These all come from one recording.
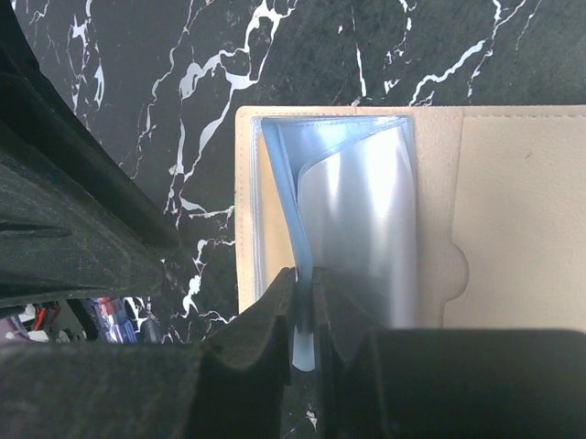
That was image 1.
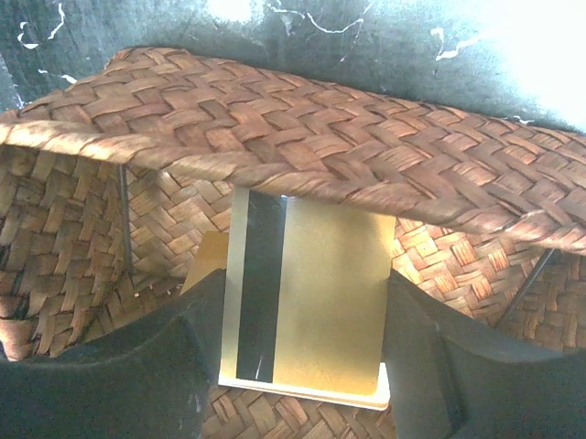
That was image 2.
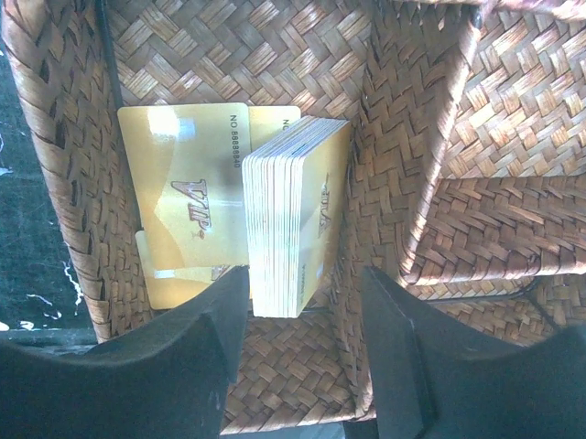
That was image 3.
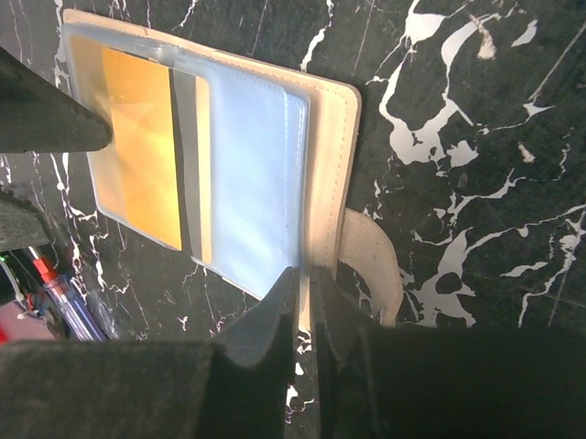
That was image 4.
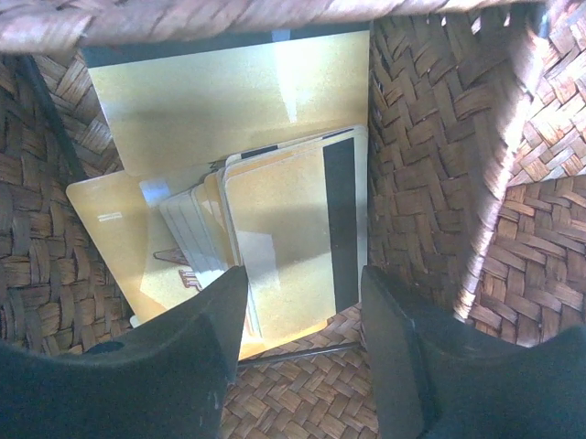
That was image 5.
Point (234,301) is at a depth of 0.128 m.
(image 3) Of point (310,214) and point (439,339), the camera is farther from point (310,214).
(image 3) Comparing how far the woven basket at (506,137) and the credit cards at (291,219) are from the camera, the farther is the woven basket.
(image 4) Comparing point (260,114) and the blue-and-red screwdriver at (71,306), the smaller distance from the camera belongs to point (260,114).
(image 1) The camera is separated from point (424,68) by 0.130 m.
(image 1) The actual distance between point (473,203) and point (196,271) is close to 0.155 m.
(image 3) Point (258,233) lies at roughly 0.164 m from the camera.
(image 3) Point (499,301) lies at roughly 0.273 m from the camera.
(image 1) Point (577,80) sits 0.105 m from the camera.
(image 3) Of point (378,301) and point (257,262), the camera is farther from point (257,262).
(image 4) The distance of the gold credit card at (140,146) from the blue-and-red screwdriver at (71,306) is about 0.241 m.
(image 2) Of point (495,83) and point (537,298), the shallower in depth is point (495,83).
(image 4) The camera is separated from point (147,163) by 0.191 m.
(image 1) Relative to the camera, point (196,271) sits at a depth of 0.227 m.
